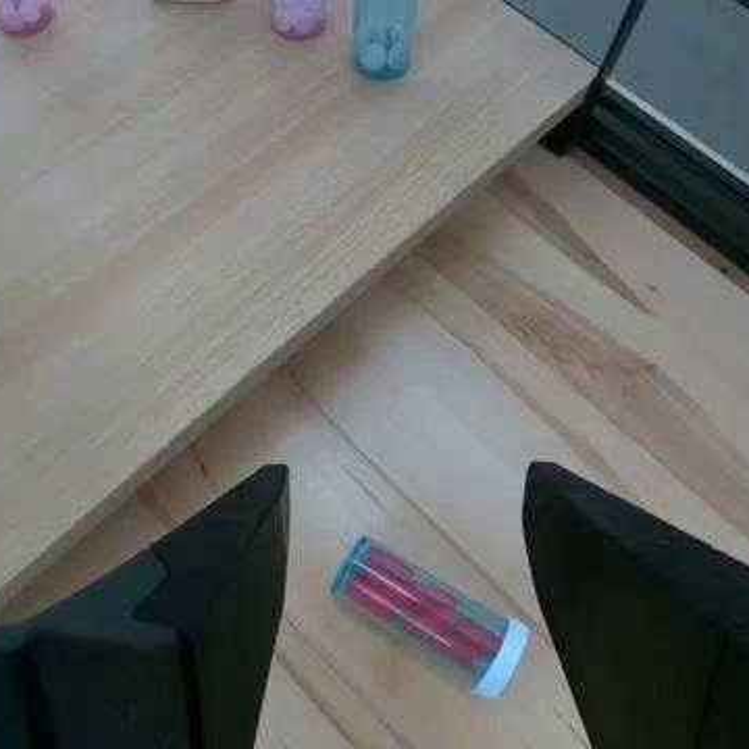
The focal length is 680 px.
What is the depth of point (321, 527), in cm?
24.7
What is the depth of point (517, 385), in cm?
26.9
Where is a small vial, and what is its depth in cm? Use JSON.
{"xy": [473, 641], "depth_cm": 21.6}
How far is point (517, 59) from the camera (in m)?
0.272
